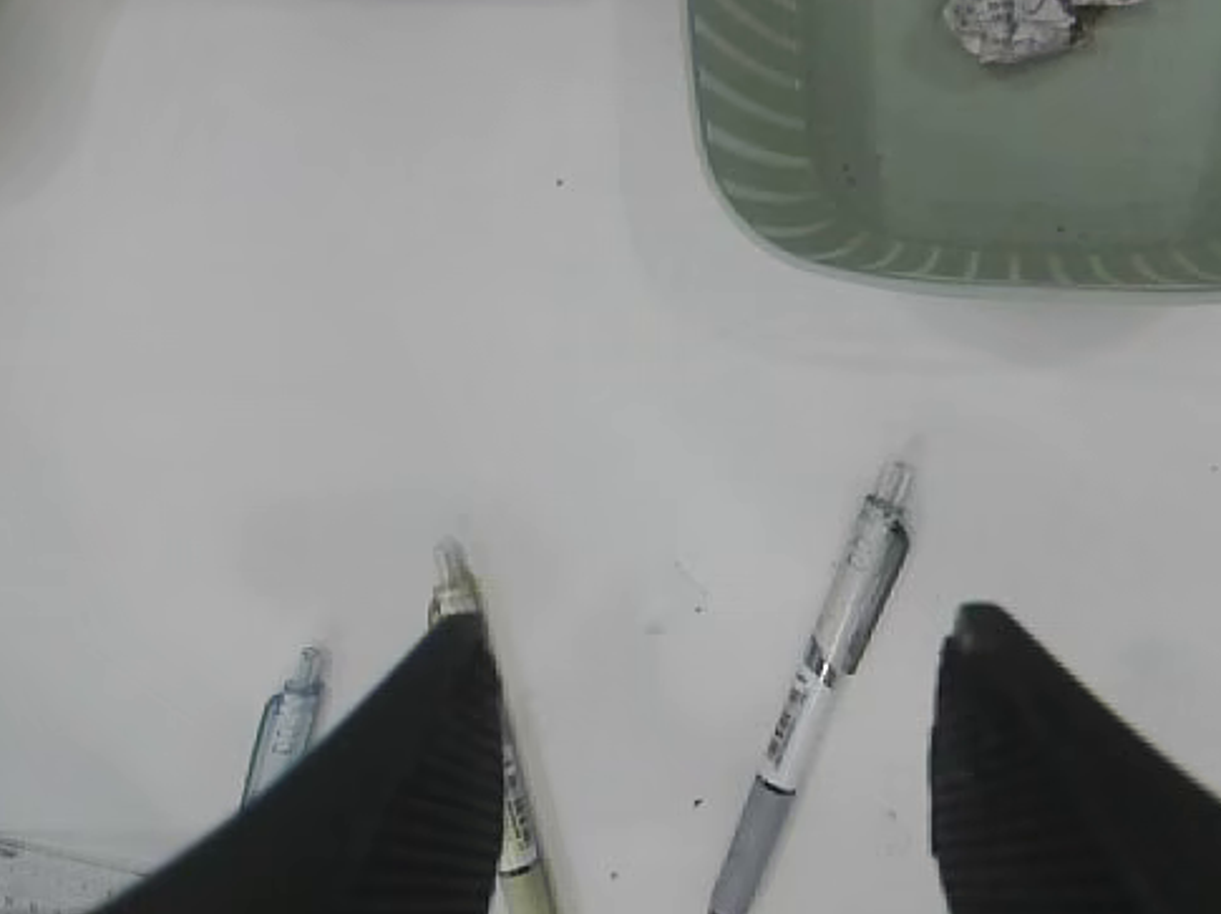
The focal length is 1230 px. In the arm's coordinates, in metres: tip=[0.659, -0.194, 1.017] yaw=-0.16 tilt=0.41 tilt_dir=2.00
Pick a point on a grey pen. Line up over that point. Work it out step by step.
Grey pen: at (879, 545)
Going straight down, the gripper lands at: (883, 403)
Offset right in the image ≈ 0.000 m
Offset up in the image ≈ -0.037 m
Image right, in the arm's axes = (cos(yaw), sin(yaw)) = (cos(-0.16), sin(-0.16)) = (0.987, -0.159)
Image up, in the arm's axes = (-sin(yaw), cos(yaw)) = (0.159, 0.987)
Move = offset right × image right + offset up × image up = 0.000 × (0.987, -0.159) + (-0.037) × (0.159, 0.987) = (-0.006, -0.037) m
New position = tip + move = (0.659, -0.194) + (-0.006, -0.037) = (0.653, -0.231) m
Length of the move = √((-0.006)² + (-0.037)²) = 0.037 m
Lined up before the move (within 0.02 m)? 0.037 ≥ 0.02, so no
